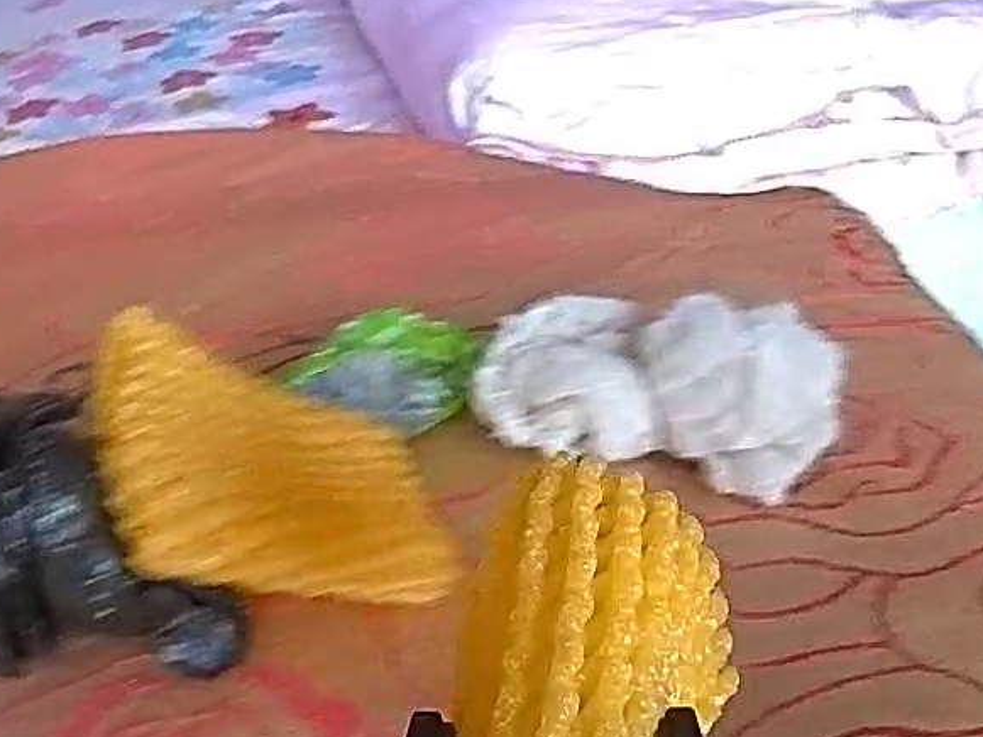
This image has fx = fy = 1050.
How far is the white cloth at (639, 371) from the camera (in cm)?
26.2
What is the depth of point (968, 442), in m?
0.29
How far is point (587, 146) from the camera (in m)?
0.66
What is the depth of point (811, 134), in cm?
72.7
